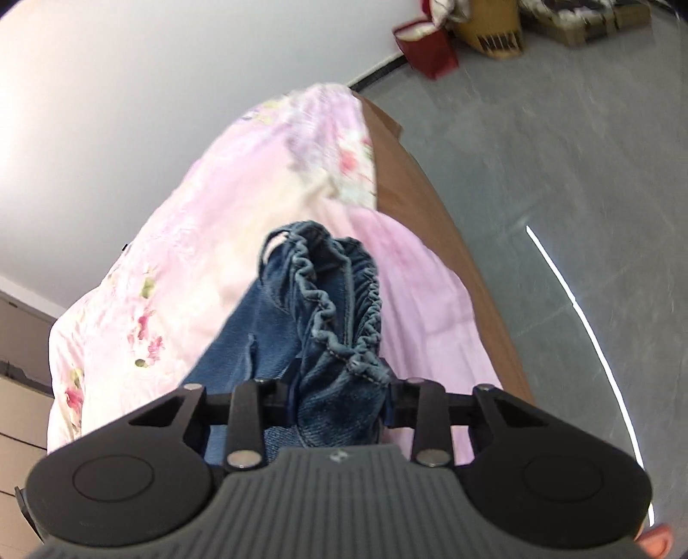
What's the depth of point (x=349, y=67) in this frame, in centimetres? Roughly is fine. 142
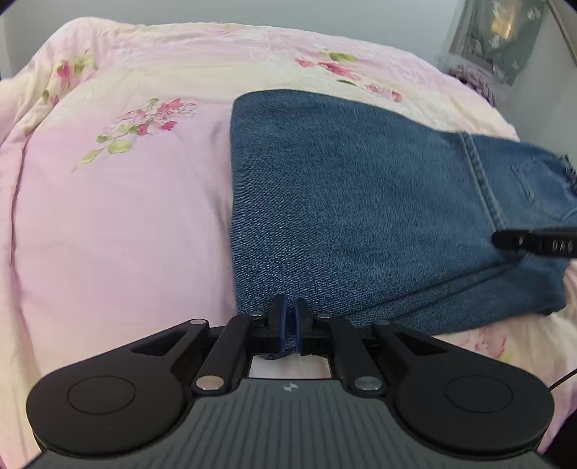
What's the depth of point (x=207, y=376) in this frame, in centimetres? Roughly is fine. 6
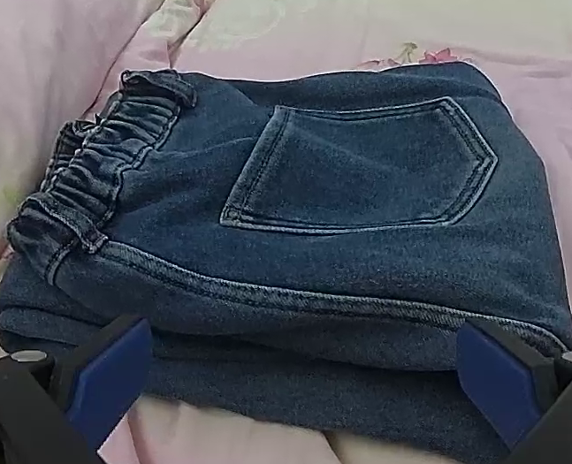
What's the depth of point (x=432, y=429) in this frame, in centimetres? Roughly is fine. 30
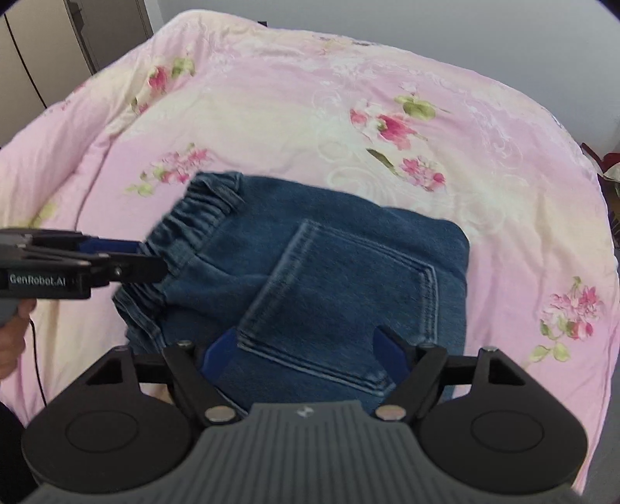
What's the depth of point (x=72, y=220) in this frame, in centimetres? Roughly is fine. 36
